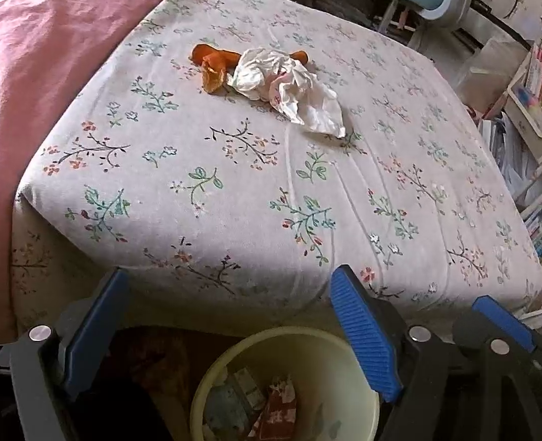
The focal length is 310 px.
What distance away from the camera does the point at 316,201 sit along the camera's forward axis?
8.50 inches

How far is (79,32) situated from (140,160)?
0.167 metres

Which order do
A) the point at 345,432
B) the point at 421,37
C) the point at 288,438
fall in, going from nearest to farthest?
the point at 345,432, the point at 288,438, the point at 421,37

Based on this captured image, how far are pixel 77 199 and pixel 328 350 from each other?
0.329 meters

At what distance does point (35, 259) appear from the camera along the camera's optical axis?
0.169 metres

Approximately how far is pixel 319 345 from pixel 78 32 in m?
0.433

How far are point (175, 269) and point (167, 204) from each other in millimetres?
41

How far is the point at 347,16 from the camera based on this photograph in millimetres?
1256

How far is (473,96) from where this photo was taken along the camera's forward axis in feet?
2.830

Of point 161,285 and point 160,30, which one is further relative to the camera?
point 160,30

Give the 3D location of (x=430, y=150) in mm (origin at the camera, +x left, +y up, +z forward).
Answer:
(-182, 73, 313)

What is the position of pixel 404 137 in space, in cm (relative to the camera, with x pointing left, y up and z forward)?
(-14.8, 8.5, 30.9)

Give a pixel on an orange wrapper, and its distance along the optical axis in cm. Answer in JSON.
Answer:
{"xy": [214, 67], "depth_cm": 24.1}

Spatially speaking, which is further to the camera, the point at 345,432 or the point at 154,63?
the point at 345,432

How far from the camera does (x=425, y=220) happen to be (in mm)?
243

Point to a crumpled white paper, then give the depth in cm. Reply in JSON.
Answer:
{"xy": [288, 87], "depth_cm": 24.6}

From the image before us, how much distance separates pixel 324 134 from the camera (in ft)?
0.868

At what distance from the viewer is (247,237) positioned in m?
0.181

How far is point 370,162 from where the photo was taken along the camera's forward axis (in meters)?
0.263

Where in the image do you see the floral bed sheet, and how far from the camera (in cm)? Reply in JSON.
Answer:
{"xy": [230, 188], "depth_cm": 19.6}

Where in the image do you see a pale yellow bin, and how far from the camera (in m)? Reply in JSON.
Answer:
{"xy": [197, 415], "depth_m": 0.261}
